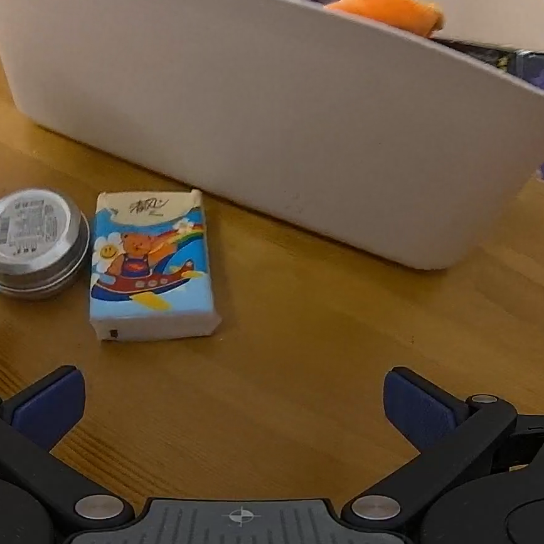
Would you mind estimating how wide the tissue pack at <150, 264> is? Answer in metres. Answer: 0.05 metres
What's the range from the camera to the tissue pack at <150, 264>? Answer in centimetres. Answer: 18 centimetres
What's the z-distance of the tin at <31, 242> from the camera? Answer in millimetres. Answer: 183 millimetres
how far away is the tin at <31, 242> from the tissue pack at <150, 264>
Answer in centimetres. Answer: 5 centimetres
